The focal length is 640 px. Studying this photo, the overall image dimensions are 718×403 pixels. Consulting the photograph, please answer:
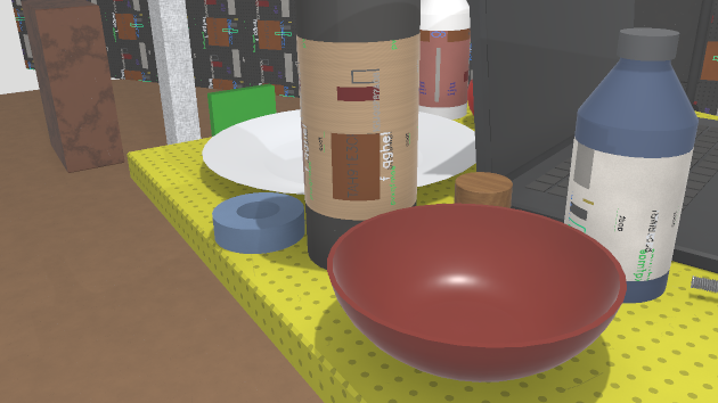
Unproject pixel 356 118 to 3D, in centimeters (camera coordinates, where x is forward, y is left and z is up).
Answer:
(38.0, 0.2, 4.9)

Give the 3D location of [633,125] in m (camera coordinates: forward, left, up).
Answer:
(0.348, -0.147, 0.041)

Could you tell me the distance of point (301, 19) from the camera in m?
0.38

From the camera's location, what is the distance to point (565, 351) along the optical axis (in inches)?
11.12

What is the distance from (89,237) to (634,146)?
2.22m

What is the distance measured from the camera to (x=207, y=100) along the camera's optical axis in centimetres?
280.8

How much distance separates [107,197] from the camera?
260.9cm

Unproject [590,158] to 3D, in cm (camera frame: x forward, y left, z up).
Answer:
(36.9, -13.2, 2.4)

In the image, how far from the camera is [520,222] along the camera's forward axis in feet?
1.30

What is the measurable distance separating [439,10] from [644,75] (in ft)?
1.27

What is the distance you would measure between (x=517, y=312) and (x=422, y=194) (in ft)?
0.63

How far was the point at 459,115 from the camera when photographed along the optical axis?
75.6 centimetres

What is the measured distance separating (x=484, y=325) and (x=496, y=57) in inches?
8.74

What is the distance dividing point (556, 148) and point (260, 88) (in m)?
2.40

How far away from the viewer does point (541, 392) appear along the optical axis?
31.5 centimetres

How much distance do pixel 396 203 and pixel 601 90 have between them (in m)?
0.14

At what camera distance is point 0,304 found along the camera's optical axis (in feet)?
6.13

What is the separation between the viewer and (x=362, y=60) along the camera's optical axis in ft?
1.20
